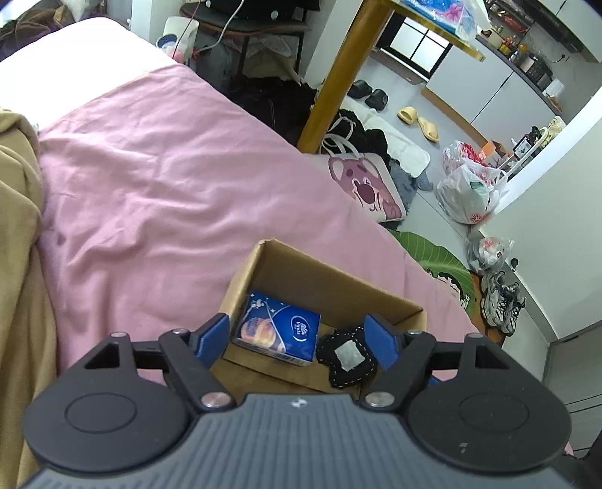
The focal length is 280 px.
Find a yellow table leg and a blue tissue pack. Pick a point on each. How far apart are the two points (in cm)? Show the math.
Yellow table leg: pixel (334, 75), depth ≈ 62.4 cm
Blue tissue pack: pixel (278, 329), depth ≈ 22.4 cm
Difference across the image ≈ 53.5 cm
Depth difference = 62.4 - 22.4 = 40.0 cm
Distance = √(difference across the image² + depth difference²) = √(53.5² + 40.0²) = 66.8 cm
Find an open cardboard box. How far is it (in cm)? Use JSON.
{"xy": [331, 278], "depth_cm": 20.5}
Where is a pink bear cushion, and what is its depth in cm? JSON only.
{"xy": [369, 184], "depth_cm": 87.4}
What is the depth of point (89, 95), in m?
0.298
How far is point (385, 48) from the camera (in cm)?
202.8
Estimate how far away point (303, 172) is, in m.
0.335
